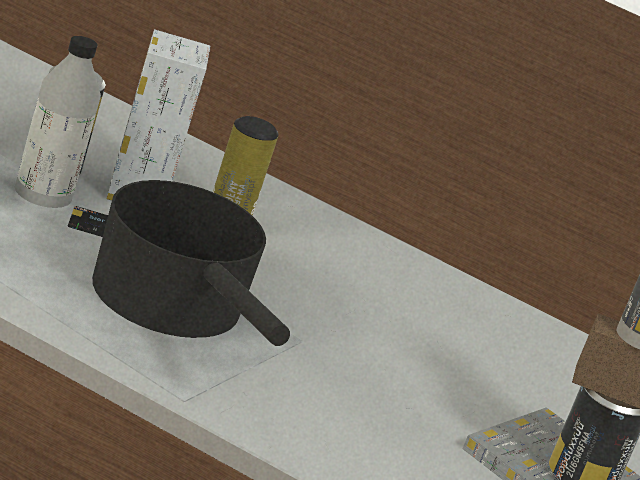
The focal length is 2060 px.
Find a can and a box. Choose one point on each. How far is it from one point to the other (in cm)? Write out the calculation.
Can: pixel (246, 161), depth ~ 235.1 cm
Box: pixel (160, 110), depth ~ 233.3 cm
Gap across the image ~ 11.3 cm
Depth gap = 235.1 - 233.3 = 1.8 cm
Total distance = sqrt(gap across the image**2 + depth gap**2) = sqrt(11.3**2 + 1.8**2) = 11.4 cm
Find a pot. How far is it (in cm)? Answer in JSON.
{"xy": [177, 280], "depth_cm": 212.3}
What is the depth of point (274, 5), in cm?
568.2
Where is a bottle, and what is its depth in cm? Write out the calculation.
Position in the image: (60, 128)
Edge pixels: (40, 205), (85, 37)
Apparent size = sqrt((85 - 40)**2 + (205 - 37)**2) = 174 px
True size ~ 19.9 cm
Depth = focal length * true size / apparent size = 2060 * 19.9 / 174 = 235.6 cm
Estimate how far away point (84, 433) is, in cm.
357.3
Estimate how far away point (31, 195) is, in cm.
231.5
